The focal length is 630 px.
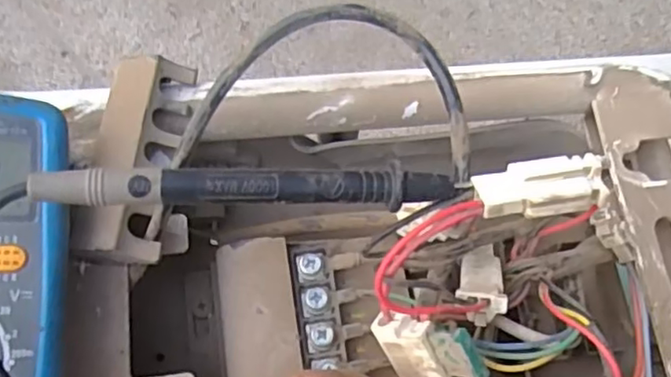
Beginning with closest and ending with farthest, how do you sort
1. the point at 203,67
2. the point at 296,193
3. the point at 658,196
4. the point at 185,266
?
the point at 296,193, the point at 658,196, the point at 185,266, the point at 203,67

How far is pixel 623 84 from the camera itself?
248 millimetres

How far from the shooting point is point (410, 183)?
0.176m

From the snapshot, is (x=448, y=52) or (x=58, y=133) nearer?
(x=58, y=133)

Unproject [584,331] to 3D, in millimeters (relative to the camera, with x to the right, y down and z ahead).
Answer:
(78, 45, 197)

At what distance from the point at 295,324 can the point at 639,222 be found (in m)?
0.132

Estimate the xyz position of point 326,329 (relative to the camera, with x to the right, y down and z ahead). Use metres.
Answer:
(-0.003, 0.051, 0.228)

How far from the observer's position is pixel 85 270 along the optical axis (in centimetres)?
20.8

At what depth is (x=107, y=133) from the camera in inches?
8.44

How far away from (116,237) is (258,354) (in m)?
0.064

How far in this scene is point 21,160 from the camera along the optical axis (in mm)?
187

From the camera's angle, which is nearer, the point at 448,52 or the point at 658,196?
the point at 658,196

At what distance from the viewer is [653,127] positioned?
245 millimetres

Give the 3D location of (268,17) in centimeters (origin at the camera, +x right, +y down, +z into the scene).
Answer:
(-8.2, -20.8, 76.5)

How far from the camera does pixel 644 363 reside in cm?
22.0

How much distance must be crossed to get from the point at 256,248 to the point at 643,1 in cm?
72.6

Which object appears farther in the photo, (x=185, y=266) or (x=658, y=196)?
(x=185, y=266)

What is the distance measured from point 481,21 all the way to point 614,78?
54.1cm

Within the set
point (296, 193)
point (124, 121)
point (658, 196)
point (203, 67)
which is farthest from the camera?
point (203, 67)

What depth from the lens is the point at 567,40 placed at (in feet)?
2.507

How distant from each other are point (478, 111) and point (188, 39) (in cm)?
58.0

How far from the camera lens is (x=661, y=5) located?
2.542ft

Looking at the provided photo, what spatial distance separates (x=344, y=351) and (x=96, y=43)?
638 millimetres
